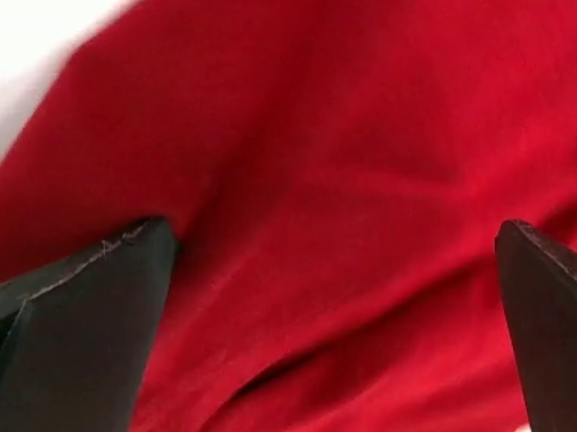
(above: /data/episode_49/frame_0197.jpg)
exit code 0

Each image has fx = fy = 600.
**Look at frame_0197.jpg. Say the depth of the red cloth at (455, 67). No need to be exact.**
5 inches

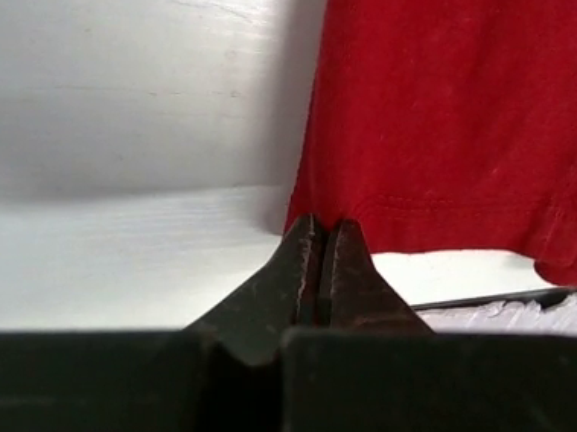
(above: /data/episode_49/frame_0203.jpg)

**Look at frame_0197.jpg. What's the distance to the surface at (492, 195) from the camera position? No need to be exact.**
7 inches

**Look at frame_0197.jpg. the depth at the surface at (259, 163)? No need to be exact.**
6 inches

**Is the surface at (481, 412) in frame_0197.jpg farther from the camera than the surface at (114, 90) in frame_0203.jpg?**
yes

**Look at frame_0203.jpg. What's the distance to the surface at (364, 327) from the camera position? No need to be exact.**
3 inches

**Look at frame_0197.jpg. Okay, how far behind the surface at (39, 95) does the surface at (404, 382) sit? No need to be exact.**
3 inches

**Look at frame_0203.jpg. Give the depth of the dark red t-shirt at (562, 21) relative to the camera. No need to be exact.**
5 inches

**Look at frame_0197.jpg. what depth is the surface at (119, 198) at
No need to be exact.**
6 inches

